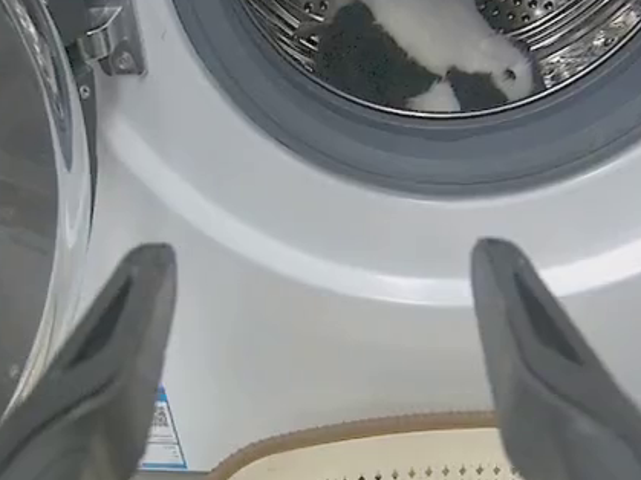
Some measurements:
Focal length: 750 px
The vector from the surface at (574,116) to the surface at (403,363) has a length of 220mm.
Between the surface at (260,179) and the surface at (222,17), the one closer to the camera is the surface at (222,17).
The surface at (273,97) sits 462mm from the camera.
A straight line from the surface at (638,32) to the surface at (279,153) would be 239mm long.
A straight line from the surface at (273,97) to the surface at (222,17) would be 58mm long.
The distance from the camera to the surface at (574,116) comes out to 467mm.
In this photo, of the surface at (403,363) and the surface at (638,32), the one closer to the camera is the surface at (638,32).
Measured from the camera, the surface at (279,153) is 488mm away.
